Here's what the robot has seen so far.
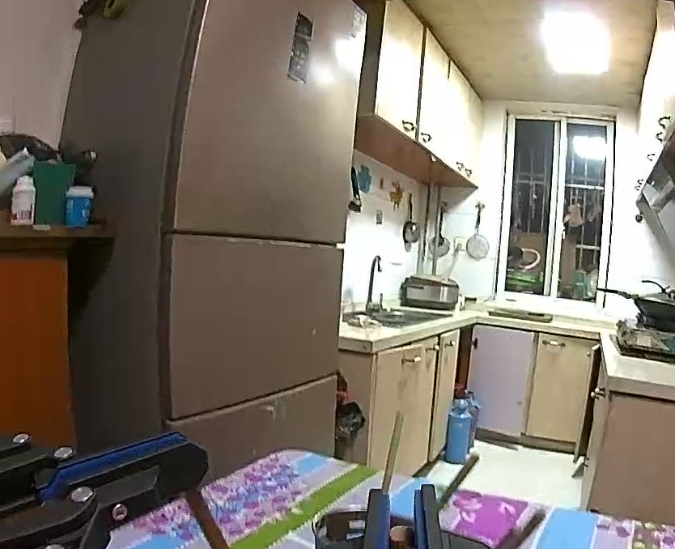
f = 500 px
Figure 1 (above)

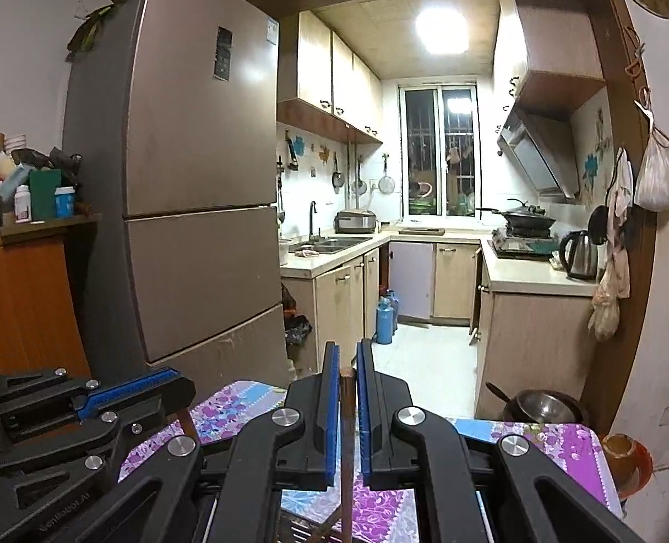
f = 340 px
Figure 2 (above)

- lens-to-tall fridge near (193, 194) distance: 0.80 m.
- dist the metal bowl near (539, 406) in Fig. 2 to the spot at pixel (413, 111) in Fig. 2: 2.87 m.
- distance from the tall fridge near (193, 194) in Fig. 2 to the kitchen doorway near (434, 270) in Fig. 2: 2.29 m.
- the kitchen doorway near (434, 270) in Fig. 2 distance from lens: 2.74 m.
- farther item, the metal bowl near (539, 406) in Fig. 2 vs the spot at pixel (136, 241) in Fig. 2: The metal bowl near (539, 406) in Fig. 2.
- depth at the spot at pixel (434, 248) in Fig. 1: 3.52 m.
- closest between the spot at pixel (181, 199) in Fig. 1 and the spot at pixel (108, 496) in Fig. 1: The spot at pixel (108, 496) in Fig. 1.
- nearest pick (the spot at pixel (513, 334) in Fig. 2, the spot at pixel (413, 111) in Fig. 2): The spot at pixel (513, 334) in Fig. 2.
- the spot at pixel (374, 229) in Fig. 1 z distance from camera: 2.88 m.
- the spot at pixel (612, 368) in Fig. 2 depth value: 0.95 m.
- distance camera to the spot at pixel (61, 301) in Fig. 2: 0.69 m.
